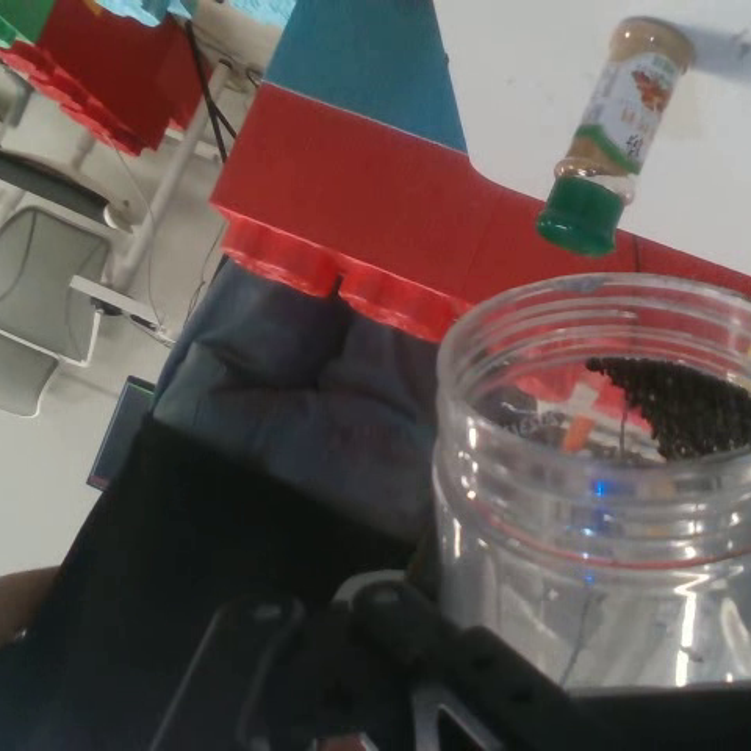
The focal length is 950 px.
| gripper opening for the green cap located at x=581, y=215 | 32 mm. |
